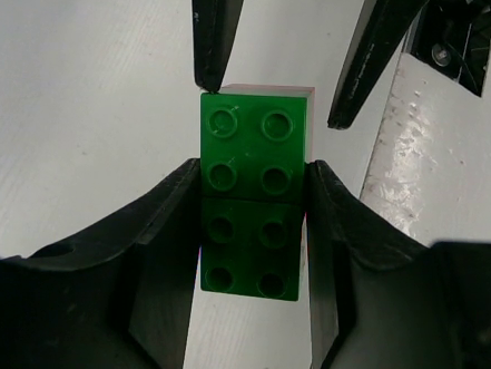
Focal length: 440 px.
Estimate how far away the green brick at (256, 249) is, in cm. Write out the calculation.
True span ≈ 2.9 cm
Edge pixels: (201, 247), (298, 251)
Apparent span = sqrt((298 - 201)^2 + (251 - 247)^2) = 97 px
Depth = focal length * true span / apparent span = 440 * 2.9 / 97 = 13.2 cm
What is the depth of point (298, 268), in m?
0.13
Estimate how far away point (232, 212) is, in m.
0.13
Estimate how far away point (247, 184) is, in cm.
12.8
